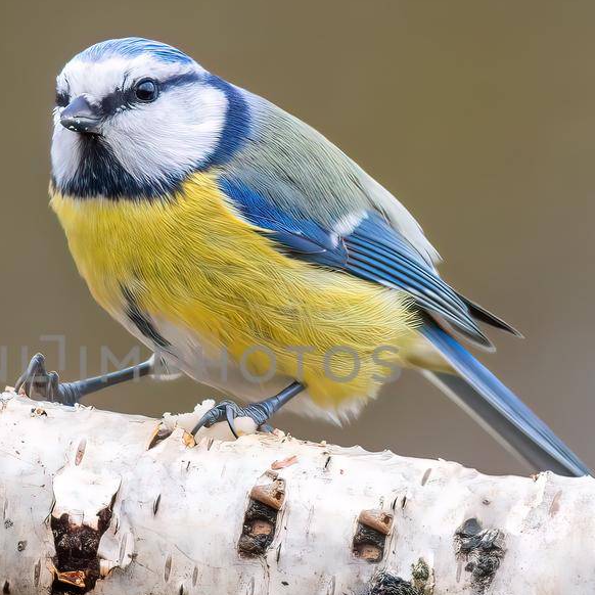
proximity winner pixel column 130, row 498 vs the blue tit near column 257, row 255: Pixel column 130, row 498.
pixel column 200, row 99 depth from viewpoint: 36cm.
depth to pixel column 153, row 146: 34cm.
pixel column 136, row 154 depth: 34cm.
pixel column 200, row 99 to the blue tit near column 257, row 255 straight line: 3cm.
